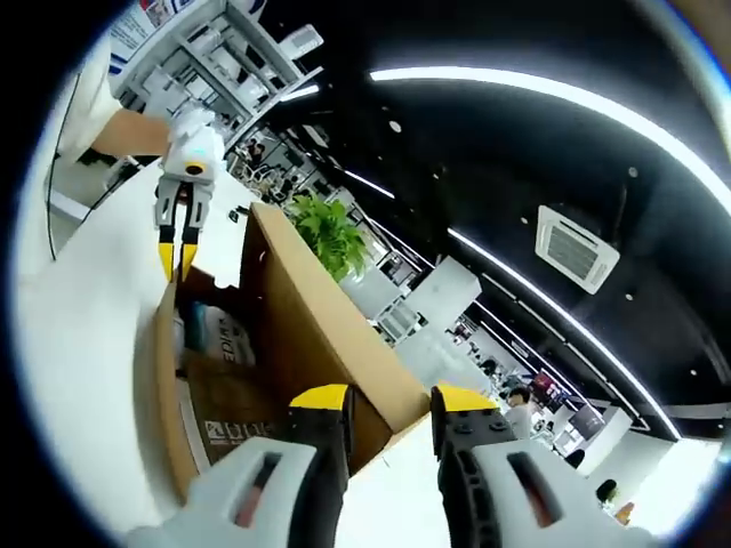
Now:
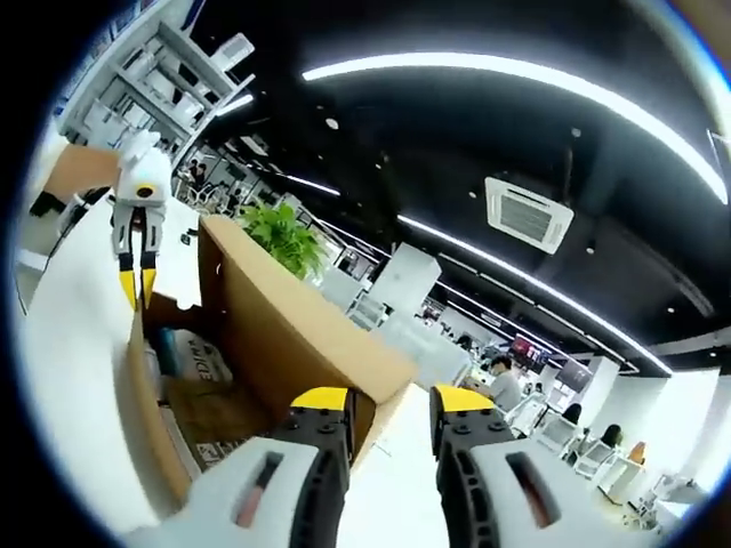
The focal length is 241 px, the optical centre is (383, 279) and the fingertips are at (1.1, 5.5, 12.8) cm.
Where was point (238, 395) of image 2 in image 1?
[256, 381]
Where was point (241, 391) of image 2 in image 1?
[260, 377]
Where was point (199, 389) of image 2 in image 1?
[219, 368]
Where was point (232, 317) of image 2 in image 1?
[267, 304]
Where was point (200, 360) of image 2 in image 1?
[226, 340]
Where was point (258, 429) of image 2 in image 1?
[267, 417]
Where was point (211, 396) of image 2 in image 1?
[230, 377]
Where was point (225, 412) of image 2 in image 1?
[240, 394]
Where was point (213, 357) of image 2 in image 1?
[239, 340]
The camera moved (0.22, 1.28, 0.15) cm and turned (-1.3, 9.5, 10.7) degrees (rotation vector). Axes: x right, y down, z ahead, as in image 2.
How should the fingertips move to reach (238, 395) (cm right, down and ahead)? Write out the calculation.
Match in image 1: (256, 381)
Lens distortion: too large to triangulate
Estimated depth: about 21.9 cm
Right of the camera: about -17.0 cm
Down from the camera: about 13.6 cm
Offset = (right, down, depth) - fingertips = (-17.0, 13.6, 21.9) - (1.1, 5.5, 12.8) = (-18.1, 8.1, 9.1) cm
Between the fingers? no
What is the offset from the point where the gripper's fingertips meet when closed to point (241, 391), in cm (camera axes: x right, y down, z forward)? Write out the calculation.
Match in image 1: (260, 377)
Lens distortion: too large to triangulate
Estimated depth: about 23.1 cm
Right of the camera: about -17.2 cm
Down from the camera: about 13.5 cm
Offset = (right, down, depth) - fingertips = (-17.2, 13.5, 23.1) - (1.1, 5.5, 12.8) = (-18.3, 8.0, 10.3) cm
Between the fingers? no
